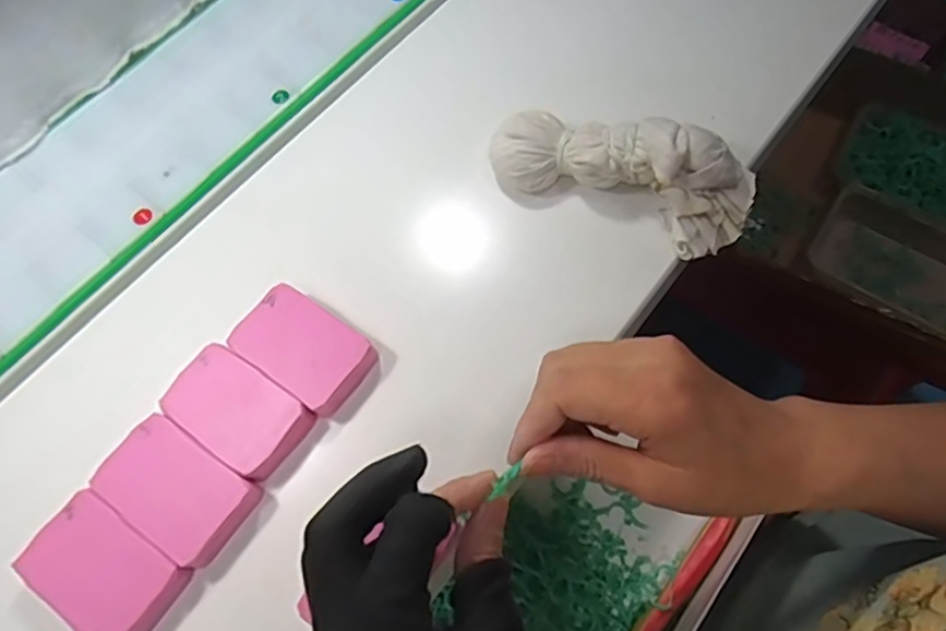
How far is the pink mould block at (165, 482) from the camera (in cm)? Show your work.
Endpoints: (117, 447), (230, 537)
True size ~ 7.3 cm
Size in the image = sqrt((230 - 117)**2 + (537 - 447)**2) = 144 px
Focal length ~ 650 px
Distance from the camera = focal length * true size / size in the image = 650 * 7.3 / 144 = 33.0 cm
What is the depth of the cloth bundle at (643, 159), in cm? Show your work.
Endpoints: (503, 122), (747, 221)
True size ~ 15.6 cm
Size in the image = sqrt((747 - 503)**2 + (221 - 122)**2) = 263 px
Distance from the camera = focal length * true size / size in the image = 650 * 15.6 / 263 = 38.6 cm
